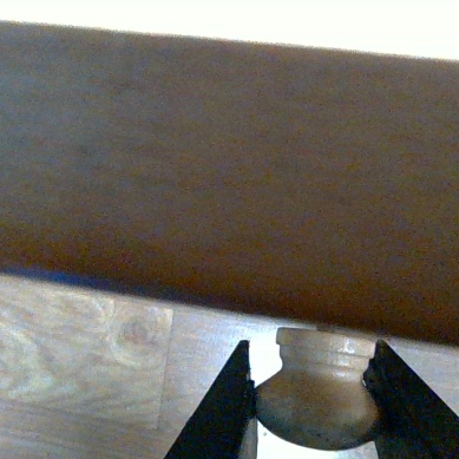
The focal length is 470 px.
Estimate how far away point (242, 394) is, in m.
0.080
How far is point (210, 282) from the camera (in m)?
0.090
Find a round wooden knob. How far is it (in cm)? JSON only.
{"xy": [315, 402], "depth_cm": 7.9}
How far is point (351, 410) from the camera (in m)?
0.079
